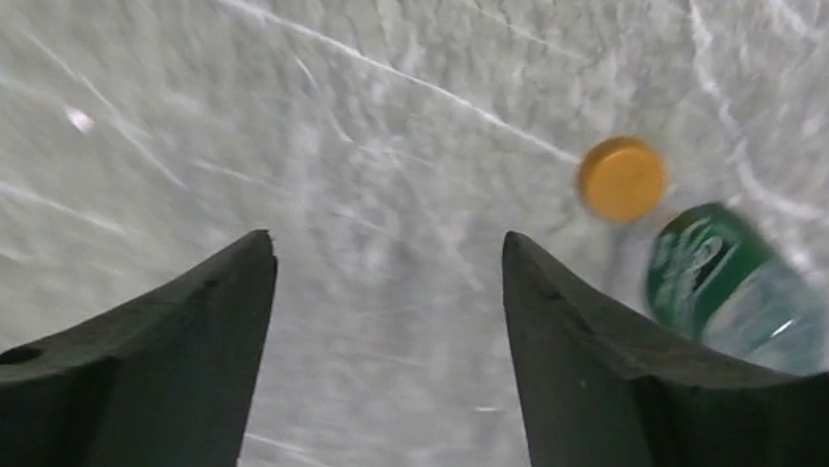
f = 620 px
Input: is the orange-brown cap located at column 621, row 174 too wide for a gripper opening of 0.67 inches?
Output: Yes.
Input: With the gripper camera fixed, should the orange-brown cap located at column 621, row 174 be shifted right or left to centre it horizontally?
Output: Left.
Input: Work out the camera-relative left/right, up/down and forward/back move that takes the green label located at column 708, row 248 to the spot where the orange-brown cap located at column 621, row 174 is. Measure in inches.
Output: Left by 0.8 inches, up by 1.2 inches, forward by 1.7 inches.
